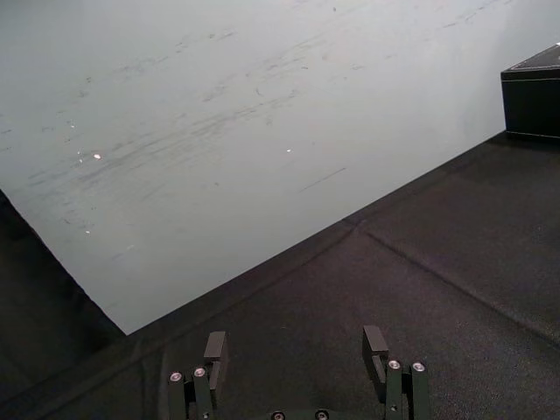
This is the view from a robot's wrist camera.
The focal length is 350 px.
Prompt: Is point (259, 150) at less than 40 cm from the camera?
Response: no

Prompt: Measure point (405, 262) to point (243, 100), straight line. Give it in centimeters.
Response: Looks like 39.6 cm.

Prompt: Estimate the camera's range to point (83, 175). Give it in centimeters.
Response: That's 60.8 cm.

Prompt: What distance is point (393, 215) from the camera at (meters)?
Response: 0.534 m, roughly.

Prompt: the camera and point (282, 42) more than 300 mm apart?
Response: yes

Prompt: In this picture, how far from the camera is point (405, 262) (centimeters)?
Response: Depth: 42.6 cm.

